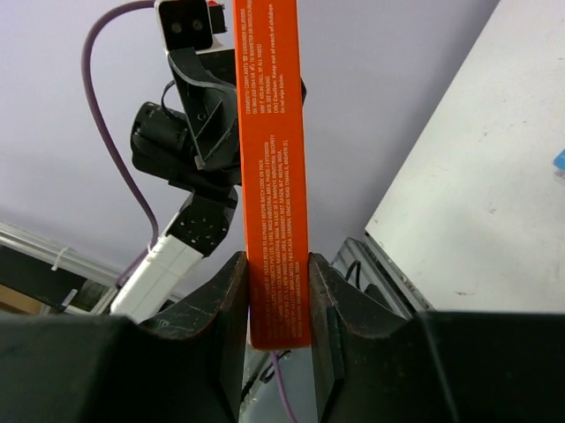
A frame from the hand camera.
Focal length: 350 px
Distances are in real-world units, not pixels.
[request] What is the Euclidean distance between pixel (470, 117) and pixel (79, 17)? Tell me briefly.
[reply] 68.3 cm or so.
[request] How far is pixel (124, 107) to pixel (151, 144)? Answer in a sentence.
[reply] They're about 36.9 cm apart.
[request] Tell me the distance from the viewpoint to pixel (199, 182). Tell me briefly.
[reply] Estimated at 37.8 cm.
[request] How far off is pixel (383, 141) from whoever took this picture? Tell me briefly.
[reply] Approximately 71.1 cm.
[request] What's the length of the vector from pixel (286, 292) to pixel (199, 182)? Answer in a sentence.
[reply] It comes to 26.8 cm.
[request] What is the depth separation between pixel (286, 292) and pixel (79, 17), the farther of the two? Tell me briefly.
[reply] Roughly 47.2 cm.
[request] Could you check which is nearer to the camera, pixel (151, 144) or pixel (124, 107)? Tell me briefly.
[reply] Pixel (151, 144), I think.
